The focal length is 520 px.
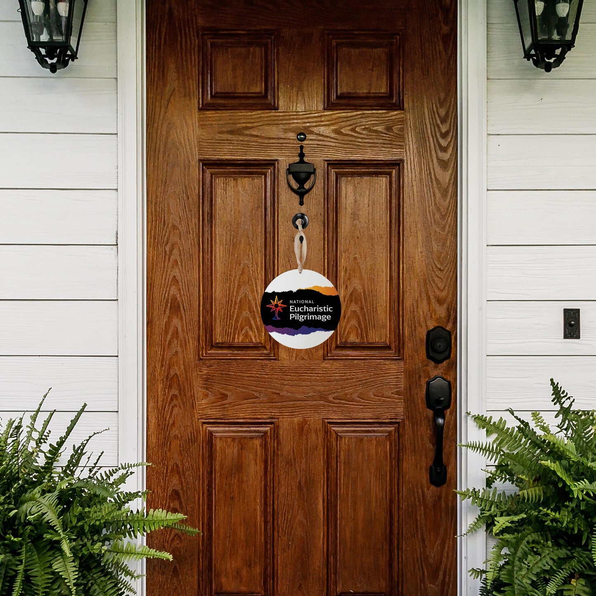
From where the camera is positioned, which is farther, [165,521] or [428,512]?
[428,512]

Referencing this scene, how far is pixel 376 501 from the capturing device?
5.20 feet

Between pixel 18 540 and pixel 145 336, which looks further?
pixel 145 336

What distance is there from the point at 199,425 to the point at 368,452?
1.70 ft

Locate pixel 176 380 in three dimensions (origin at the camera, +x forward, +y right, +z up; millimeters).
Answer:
(1582, -366, -248)

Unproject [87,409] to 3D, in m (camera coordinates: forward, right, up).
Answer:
(1.51, -0.61, -0.32)

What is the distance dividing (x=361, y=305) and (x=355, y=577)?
821mm

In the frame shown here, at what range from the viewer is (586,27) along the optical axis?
1511 millimetres

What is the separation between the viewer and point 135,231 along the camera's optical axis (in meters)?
1.50

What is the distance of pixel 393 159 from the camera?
1580 mm

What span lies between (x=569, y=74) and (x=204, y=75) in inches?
42.0

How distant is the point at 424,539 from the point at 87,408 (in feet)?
3.52

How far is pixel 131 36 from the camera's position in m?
1.49

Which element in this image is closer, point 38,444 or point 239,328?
point 38,444

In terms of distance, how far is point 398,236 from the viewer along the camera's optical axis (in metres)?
1.59

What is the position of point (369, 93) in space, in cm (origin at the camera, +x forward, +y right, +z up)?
(158, 22, 62)

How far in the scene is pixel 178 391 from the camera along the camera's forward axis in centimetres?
158

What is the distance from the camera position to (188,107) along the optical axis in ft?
5.14

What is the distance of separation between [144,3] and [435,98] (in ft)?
2.96

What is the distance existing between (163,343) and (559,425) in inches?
44.6

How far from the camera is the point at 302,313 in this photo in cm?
158
